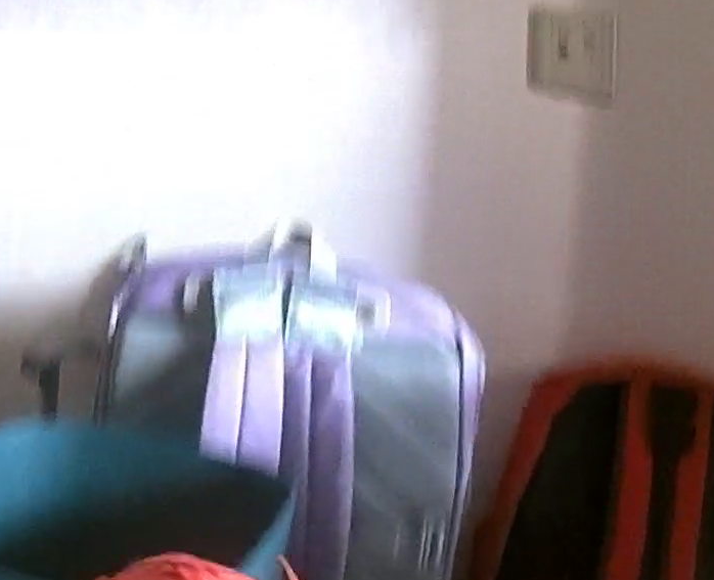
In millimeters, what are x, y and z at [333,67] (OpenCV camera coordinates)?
(-16, -224, 742)

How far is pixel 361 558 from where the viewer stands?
583 millimetres

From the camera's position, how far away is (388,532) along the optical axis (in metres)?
0.583

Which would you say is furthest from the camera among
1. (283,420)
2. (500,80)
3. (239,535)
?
(500,80)

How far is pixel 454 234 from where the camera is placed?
2.440 ft

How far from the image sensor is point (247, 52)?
0.749m

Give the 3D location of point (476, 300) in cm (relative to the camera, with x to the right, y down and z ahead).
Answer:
(11.7, 0.7, 74.7)

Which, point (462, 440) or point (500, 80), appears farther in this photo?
point (500, 80)

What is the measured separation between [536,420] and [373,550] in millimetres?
201

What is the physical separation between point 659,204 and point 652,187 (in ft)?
0.056

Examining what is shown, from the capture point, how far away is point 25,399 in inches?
32.07

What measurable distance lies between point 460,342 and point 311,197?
25.5cm

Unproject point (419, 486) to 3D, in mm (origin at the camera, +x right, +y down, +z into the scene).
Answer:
(51, 151, 581)

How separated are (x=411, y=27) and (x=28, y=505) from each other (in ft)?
1.844

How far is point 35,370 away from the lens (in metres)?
0.707

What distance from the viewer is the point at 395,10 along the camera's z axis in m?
0.729

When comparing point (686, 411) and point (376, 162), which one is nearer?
point (686, 411)

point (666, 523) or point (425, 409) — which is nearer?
point (425, 409)

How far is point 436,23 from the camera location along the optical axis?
725 millimetres

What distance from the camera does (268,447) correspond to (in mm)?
546

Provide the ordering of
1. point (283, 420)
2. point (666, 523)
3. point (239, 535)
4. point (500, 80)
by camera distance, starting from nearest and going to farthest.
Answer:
point (239, 535)
point (283, 420)
point (666, 523)
point (500, 80)

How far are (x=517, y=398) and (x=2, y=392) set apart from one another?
0.578 meters

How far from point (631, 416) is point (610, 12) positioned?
0.392m
